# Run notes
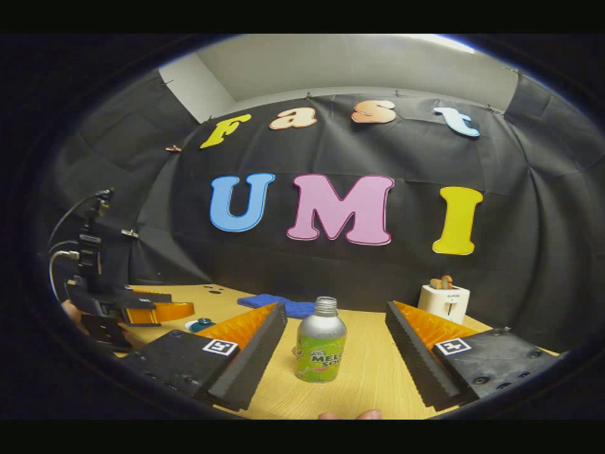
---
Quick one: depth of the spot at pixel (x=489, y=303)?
I'd say 0.521 meters.
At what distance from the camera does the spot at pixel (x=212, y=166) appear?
The camera is 1.132 meters from the spot at pixel (x=212, y=166).
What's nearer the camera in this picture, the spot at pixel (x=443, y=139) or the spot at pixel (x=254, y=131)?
The spot at pixel (x=443, y=139) is closer.
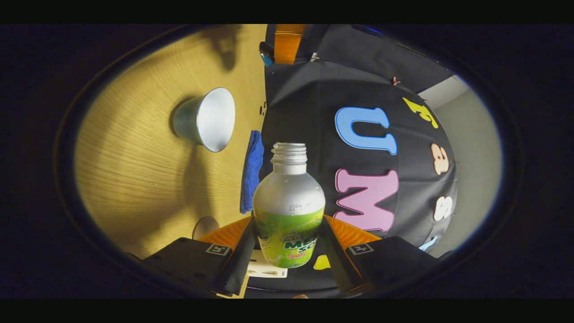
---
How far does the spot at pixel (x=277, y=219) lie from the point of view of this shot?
About 0.107 meters from the camera.
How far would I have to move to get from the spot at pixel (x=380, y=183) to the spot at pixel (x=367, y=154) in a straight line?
approx 0.165 meters
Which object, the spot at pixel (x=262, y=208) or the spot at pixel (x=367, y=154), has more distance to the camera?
Probably the spot at pixel (x=367, y=154).
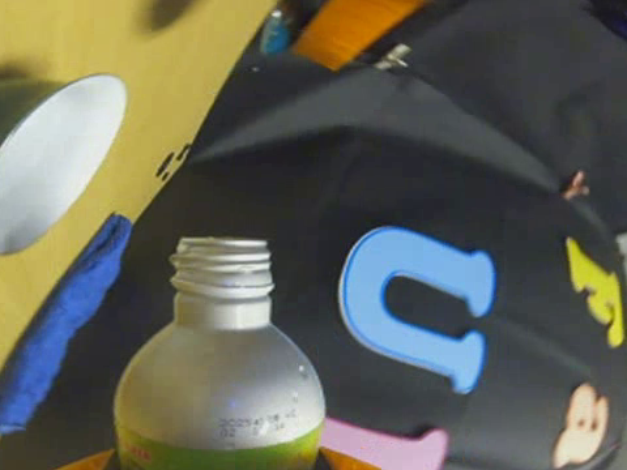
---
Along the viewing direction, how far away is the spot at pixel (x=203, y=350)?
0.104 meters, roughly.
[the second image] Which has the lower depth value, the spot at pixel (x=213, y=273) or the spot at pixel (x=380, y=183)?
Should be the spot at pixel (x=213, y=273).
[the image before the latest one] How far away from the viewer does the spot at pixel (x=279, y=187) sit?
Close to 0.110 meters.
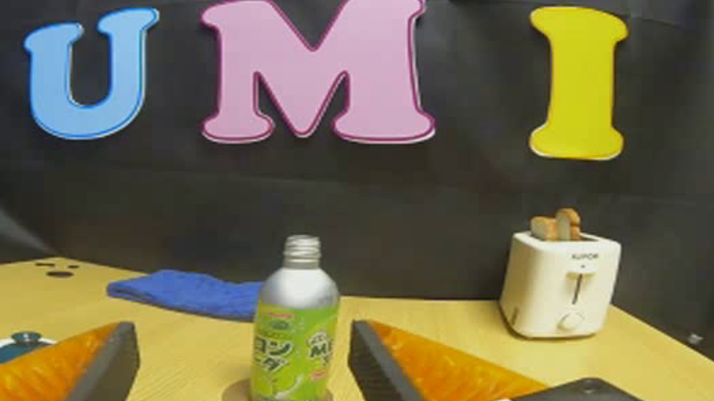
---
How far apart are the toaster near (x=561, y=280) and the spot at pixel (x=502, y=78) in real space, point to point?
My estimate is 0.404 meters.
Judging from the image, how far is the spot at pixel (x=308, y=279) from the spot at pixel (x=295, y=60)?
Roughly 0.563 meters in a straight line.
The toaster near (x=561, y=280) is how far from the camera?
Estimated at 0.562 meters.
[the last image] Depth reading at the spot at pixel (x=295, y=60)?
The spot at pixel (x=295, y=60) sits about 0.788 meters away.
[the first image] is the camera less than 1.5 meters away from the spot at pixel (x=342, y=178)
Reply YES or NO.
YES.
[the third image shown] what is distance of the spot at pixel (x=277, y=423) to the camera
Estimated at 0.098 meters.
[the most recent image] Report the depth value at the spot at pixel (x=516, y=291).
Close to 0.670 meters.
